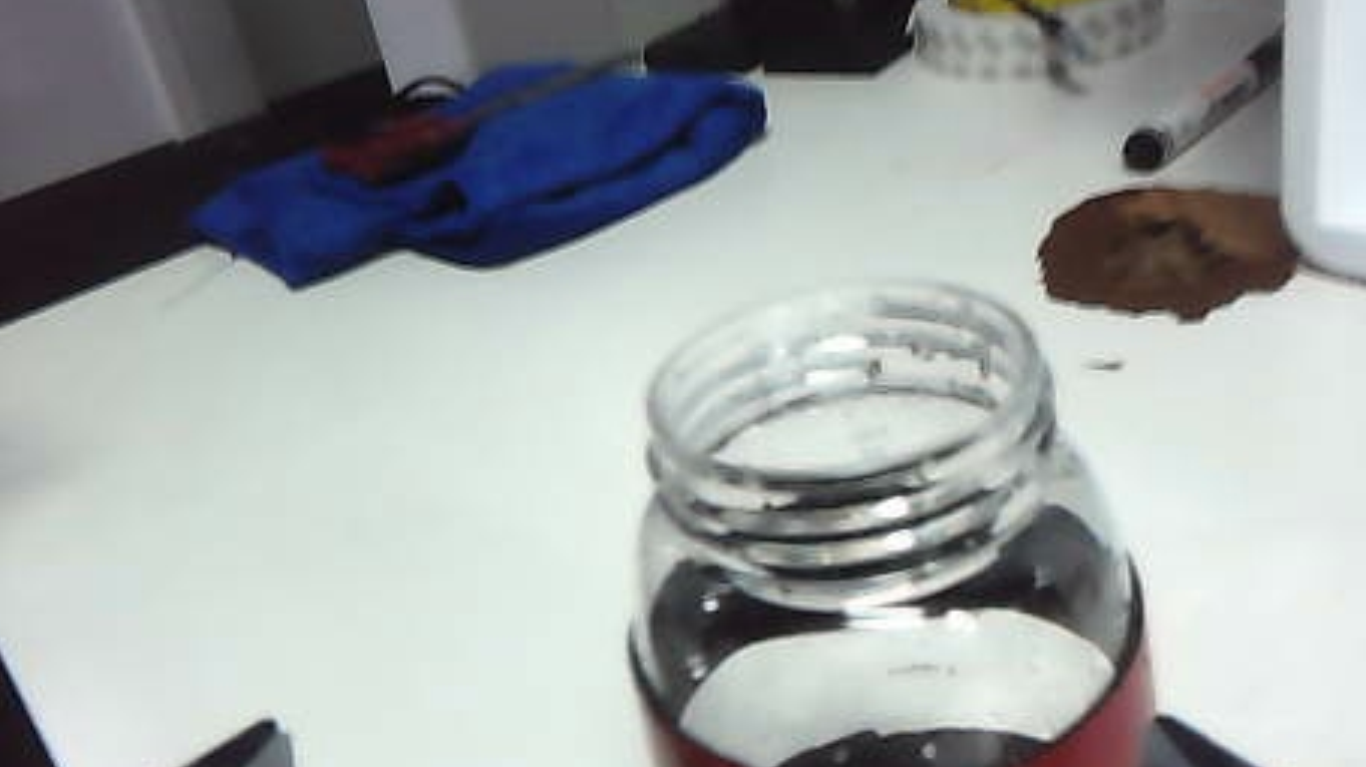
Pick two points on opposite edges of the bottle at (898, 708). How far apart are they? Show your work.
Physical span ~ 6.0 cm
Edges: (651, 731), (1148, 685)
Apparent span = sqrt((1148 - 651)**2 + (731 - 685)**2) = 499 px
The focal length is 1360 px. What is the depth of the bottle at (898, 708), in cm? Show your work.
Depth = focal length * physical span / apparent span = 1360 * 6.0 / 499 = 16.4 cm
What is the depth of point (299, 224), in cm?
60.1
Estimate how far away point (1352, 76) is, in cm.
38.3
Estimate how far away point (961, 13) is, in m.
0.650
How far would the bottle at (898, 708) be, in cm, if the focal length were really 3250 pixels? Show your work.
Depth = focal length * physical span / apparent span = 3250 * 6.0 / 499 = 39.1 cm
